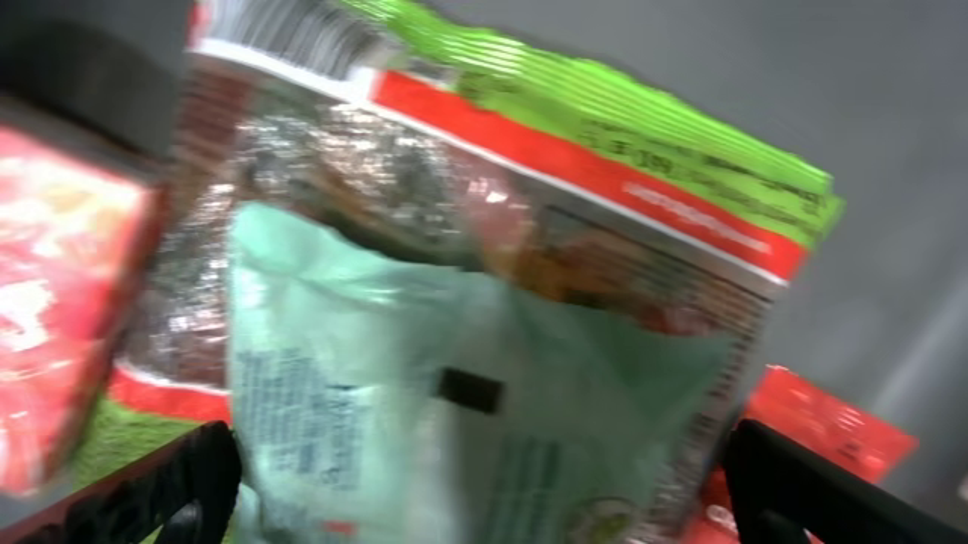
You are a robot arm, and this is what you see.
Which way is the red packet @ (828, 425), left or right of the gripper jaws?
right
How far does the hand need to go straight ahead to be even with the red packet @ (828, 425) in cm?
approx. 2.2 centimetres
